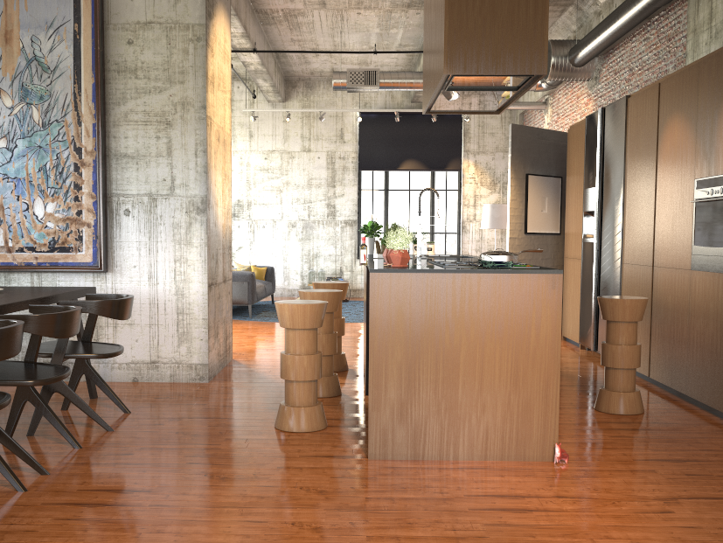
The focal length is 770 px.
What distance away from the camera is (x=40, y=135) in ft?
24.7

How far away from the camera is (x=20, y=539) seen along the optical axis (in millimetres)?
3648

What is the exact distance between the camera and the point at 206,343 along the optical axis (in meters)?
7.68

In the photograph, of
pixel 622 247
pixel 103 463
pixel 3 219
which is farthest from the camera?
pixel 622 247

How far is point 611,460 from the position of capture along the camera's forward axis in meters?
5.13

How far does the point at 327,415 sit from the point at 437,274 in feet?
6.24

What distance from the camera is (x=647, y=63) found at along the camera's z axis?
34.7 feet

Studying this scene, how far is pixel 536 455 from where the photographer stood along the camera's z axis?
508cm

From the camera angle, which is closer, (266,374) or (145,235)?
(145,235)

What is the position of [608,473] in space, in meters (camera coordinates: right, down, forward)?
(1.54, 1.26, 4.84)

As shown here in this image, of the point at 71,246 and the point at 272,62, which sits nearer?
the point at 71,246

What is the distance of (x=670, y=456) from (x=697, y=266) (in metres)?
2.20

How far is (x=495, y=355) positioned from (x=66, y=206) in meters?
4.67

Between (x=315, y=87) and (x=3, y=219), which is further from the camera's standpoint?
(x=315, y=87)

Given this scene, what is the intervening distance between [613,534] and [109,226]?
560 cm

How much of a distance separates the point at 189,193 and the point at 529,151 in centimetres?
595

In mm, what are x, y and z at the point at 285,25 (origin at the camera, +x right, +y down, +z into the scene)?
(-1378, -4436, 14123)

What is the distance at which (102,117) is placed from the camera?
7.47 metres

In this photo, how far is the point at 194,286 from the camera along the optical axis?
7653 millimetres

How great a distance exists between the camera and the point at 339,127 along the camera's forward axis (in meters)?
18.7

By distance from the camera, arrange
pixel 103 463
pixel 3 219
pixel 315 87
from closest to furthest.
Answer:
pixel 103 463 < pixel 3 219 < pixel 315 87

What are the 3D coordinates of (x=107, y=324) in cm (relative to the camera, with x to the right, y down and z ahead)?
(-253, 53, 766)

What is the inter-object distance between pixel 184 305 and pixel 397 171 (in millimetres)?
11813
